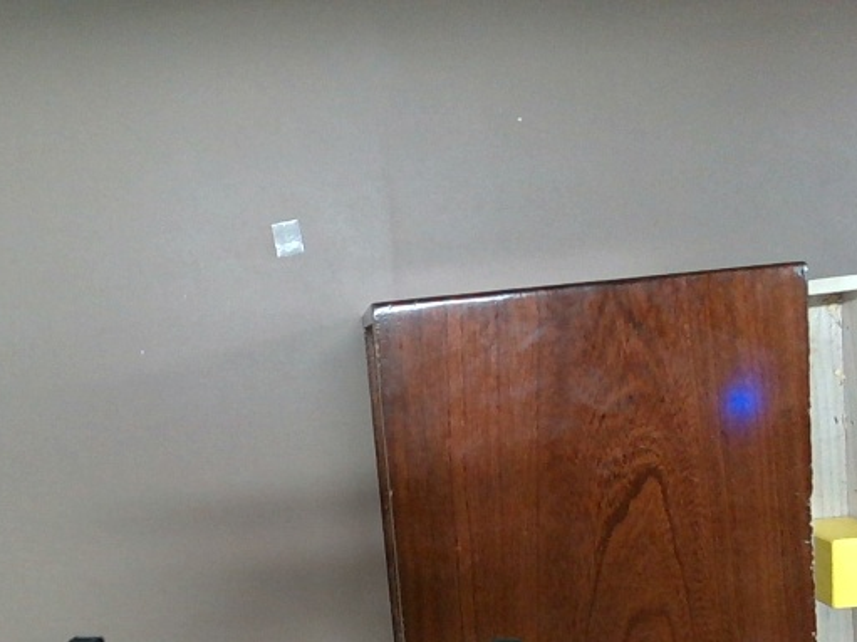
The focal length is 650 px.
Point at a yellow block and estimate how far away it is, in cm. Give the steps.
Position in the image: (842, 537)
Edges: (841, 518), (841, 607)
Size in pixels = 607 - 518 = 89 px
True size ~ 6.4 cm
Depth = focal length * true size / size in pixels = 650 * 6.4 / 89 = 46.7 cm
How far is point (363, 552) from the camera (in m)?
0.60
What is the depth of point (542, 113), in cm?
56.3
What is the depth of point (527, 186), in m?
0.57
